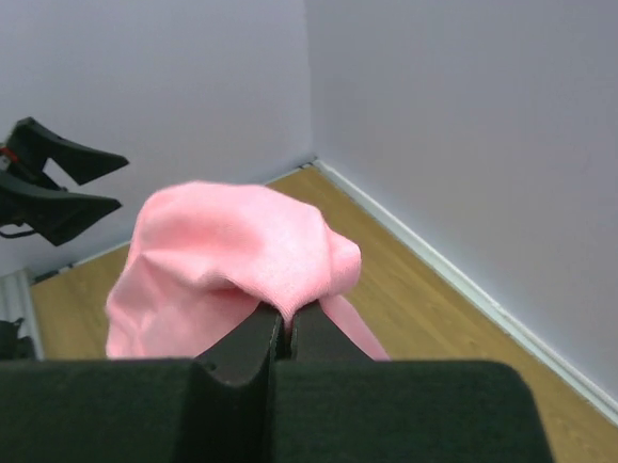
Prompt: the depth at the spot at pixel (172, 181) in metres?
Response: 0.96 m.

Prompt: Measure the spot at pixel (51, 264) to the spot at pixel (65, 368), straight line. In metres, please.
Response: 1.03 m.

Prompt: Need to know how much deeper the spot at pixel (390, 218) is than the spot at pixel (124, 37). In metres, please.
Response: 0.23 m.

